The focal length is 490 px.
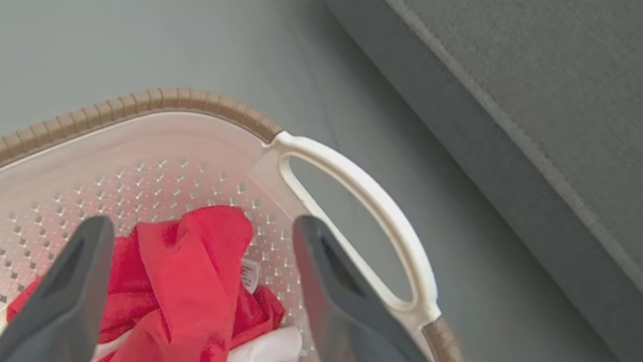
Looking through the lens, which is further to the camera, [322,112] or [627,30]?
[322,112]

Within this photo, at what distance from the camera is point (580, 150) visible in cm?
33.9

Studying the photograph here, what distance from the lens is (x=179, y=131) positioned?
26.5 cm

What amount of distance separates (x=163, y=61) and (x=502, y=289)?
0.372 metres

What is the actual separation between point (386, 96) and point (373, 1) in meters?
0.124

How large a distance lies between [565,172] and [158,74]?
13.34 inches

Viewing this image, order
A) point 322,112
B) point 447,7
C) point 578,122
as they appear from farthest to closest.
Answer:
point 322,112 > point 447,7 > point 578,122

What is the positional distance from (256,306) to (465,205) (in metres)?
0.266

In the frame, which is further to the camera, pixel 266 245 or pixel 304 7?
pixel 304 7

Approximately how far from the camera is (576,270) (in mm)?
385

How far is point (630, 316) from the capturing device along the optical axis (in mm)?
365

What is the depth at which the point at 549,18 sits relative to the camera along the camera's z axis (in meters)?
0.321

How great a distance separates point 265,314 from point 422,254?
0.375 ft

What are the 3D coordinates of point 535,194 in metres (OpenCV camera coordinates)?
(0.150, 0.010, 0.381)

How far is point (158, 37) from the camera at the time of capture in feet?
1.541

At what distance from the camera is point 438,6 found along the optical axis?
37.3cm

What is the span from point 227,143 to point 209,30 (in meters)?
0.270

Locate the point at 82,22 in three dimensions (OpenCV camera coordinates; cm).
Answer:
(-23.0, -15.7, 44.6)

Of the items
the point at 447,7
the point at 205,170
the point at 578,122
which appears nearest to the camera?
the point at 205,170

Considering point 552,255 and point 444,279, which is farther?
point 444,279

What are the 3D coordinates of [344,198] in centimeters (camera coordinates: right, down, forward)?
(2.0, 1.6, 45.0)

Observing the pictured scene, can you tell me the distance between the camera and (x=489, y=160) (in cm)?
40.4

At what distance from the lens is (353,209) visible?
449 mm
